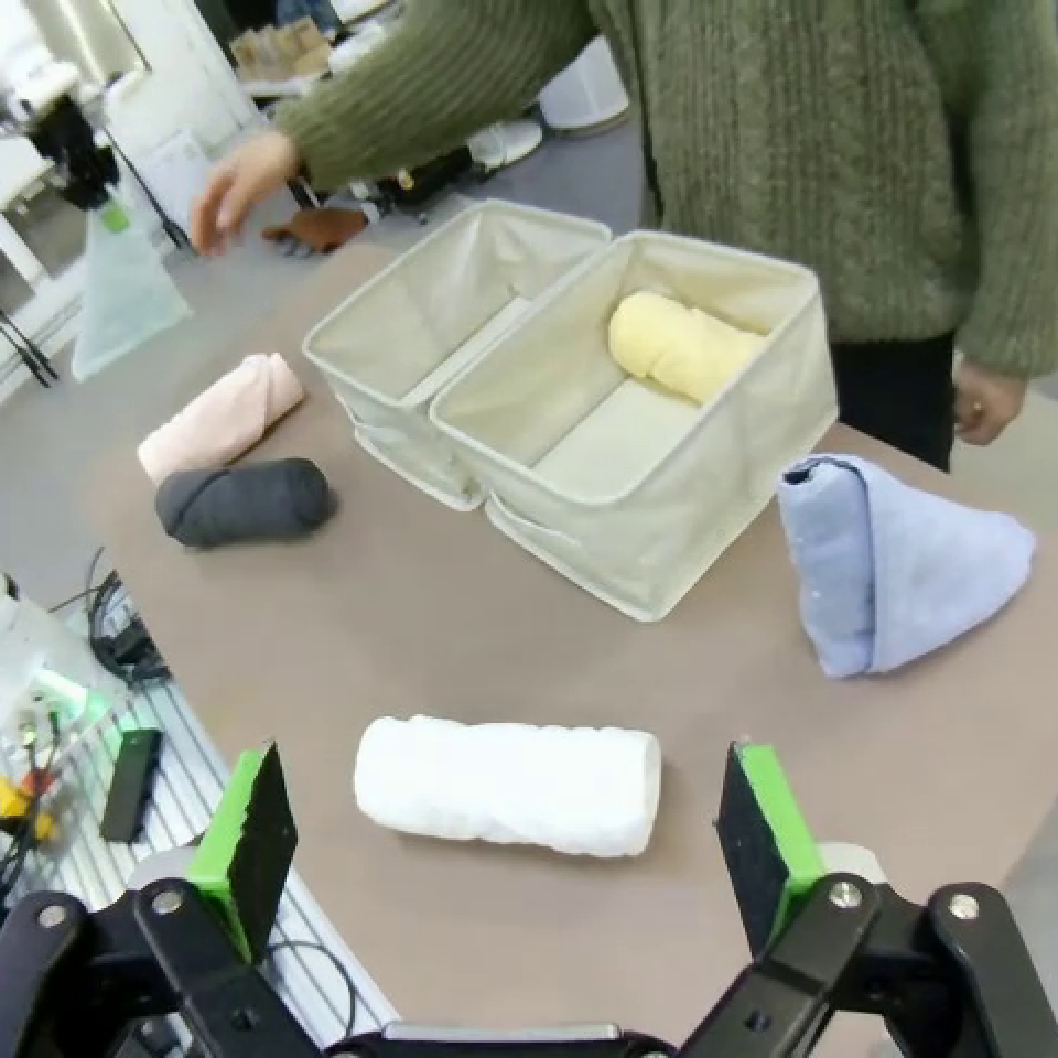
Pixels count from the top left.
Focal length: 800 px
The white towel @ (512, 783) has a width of 0.082 m.
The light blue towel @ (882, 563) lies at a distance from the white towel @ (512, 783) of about 0.267 m.
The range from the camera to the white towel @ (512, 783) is 0.494 m.
